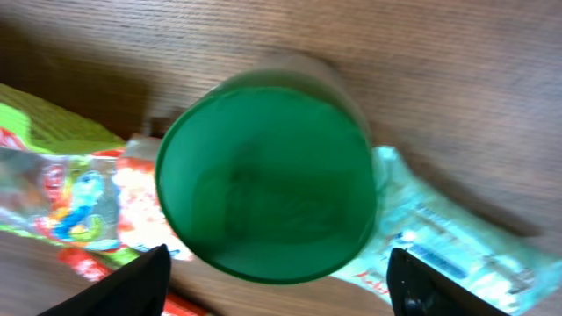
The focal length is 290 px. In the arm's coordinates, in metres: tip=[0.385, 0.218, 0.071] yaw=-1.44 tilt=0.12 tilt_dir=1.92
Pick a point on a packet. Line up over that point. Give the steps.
Packet: pixel (500, 268)
Going straight down, the gripper lands at: (277, 261)
Error right in the image ≈ 0.107 m
Error up in the image ≈ -0.039 m
Image right, in the arm's axes = (cos(yaw), sin(yaw)) = (cos(-1.44), sin(-1.44)) = (0.130, -0.991)
Image up, in the arm's axes = (-sin(yaw), cos(yaw)) = (0.991, 0.130)
Move = error right * image right + error up * image up = 0.107 * (0.130, -0.991) + (-0.039) * (0.991, 0.130) = (-0.025, -0.111) m
Goal = tip + move = (0.385, 0.218) + (-0.025, -0.111) = (0.360, 0.107) m
Distance to move = sqrt((-0.025)^2 + (-0.111)^2) = 0.114 m
Already lined up (within 0.02 m)? 0.114 >= 0.02, so no
